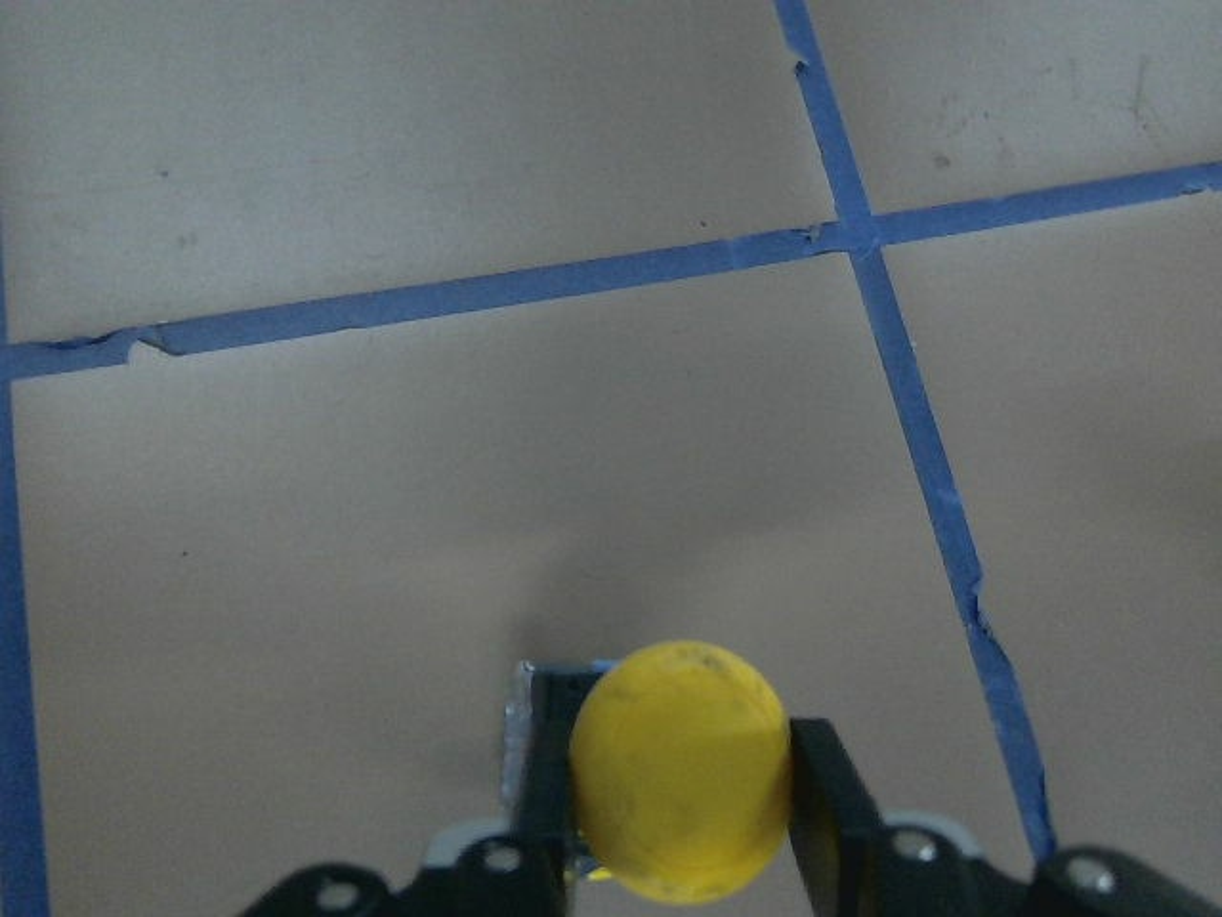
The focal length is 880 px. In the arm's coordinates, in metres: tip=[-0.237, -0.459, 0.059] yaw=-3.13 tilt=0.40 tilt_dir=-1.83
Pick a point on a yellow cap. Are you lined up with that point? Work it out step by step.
Yellow cap: at (680, 768)
Where the gripper would land: (681, 785)
Gap right in the image ≈ -0.004 m
Gap up in the image ≈ 0.003 m
Image right, in the arm's axes = (cos(yaw), sin(yaw)) = (cos(-3.13), sin(-3.13)) = (-1.000, -0.012)
Image up, in the arm's axes = (-sin(yaw), cos(yaw)) = (0.012, -1.000)
Move = gap right * image right + gap up * image up = -0.004 * (-1.000, -0.012) + 0.003 * (0.012, -1.000) = (0.004, -0.003) m
New position = tip + move = (-0.237, -0.459) + (0.004, -0.003) = (-0.233, -0.462) m
Distance to move = sqrt(0.004^2 + (-0.003)^2) = 0.005 m
Lined up (within 0.02 m)? 0.005 < 0.02, so yes
